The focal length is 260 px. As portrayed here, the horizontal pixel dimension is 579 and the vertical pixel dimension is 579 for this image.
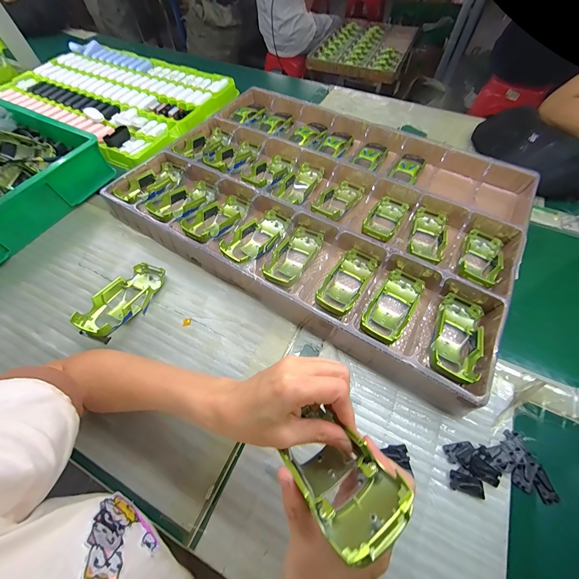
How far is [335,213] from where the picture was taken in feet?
1.361

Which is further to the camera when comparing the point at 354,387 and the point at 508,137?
the point at 508,137

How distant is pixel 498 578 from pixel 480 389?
0.170 meters

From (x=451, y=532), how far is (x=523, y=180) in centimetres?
56.4

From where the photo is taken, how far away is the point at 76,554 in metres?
0.161

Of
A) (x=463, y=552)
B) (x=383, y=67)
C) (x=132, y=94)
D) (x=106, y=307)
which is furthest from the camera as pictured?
(x=383, y=67)

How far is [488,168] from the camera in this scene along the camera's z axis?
473 mm

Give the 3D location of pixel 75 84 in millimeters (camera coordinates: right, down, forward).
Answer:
(-594, -570, 709)

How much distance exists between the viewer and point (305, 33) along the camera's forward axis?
1524mm

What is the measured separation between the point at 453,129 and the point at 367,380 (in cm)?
66.0

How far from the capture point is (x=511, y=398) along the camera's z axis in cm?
31.6

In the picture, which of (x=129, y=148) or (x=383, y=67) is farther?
(x=383, y=67)

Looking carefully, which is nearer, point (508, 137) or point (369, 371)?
point (369, 371)

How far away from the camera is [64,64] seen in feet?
2.508

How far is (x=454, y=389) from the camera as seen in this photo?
0.922 feet

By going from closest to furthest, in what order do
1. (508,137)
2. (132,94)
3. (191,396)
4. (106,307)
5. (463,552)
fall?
(191,396) < (463,552) < (106,307) < (508,137) < (132,94)

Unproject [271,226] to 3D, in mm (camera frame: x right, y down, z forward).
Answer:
(-32, -112, 452)

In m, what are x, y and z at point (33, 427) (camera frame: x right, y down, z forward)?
(-0.186, 0.100, 0.185)

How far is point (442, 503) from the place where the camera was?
267mm

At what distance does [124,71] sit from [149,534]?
3.475 feet

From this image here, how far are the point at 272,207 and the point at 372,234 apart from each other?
0.597 feet

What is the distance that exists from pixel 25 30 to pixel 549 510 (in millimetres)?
1912

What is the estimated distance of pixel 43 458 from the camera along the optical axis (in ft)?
0.585
